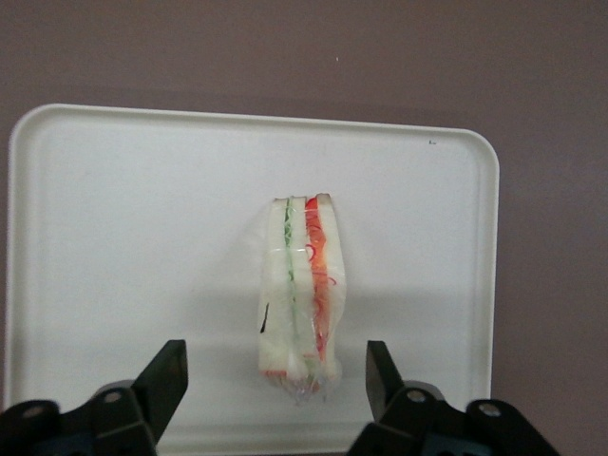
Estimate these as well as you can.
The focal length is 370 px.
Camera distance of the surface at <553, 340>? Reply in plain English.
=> Roughly 0.323 m.
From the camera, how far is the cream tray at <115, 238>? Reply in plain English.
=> It's about 0.282 m away.
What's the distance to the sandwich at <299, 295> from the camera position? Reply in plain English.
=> Close to 0.228 m.
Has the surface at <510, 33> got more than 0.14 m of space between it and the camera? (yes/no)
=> Yes
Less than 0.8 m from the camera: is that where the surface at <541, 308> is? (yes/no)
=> Yes
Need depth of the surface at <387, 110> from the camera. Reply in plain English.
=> The surface at <387, 110> sits about 0.305 m away.
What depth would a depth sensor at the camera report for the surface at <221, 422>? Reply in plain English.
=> Approximately 0.293 m.
